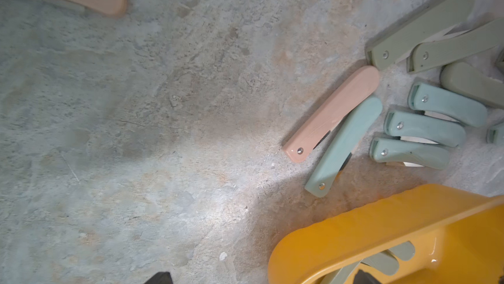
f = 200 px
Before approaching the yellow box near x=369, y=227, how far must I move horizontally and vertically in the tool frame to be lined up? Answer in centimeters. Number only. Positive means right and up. [+8.7, -2.6]
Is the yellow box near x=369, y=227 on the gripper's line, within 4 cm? no
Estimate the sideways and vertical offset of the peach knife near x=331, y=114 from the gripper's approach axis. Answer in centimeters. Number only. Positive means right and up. [+5.6, +5.1]
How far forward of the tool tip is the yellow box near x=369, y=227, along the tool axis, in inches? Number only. 2.4
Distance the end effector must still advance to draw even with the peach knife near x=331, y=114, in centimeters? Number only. 10.0
